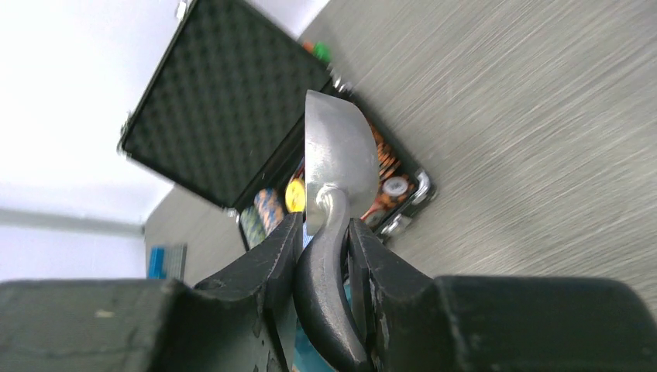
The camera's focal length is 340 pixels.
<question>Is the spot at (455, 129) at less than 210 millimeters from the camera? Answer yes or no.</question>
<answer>No.</answer>
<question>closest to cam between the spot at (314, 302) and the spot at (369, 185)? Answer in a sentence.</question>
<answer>For the spot at (314, 302) versus the spot at (369, 185), closer to the camera is the spot at (314, 302).</answer>
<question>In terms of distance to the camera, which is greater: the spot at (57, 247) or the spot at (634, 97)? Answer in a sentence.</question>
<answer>Ranking the spot at (57, 247) and the spot at (634, 97) by depth, the farther comes out as the spot at (57, 247).</answer>
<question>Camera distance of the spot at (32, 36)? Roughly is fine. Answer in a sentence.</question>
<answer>The camera's distance to the spot at (32, 36) comes out to 530 millimeters.</answer>
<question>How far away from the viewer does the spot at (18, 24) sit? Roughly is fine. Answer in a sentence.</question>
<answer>The spot at (18, 24) has a depth from the camera of 513 millimeters.</answer>
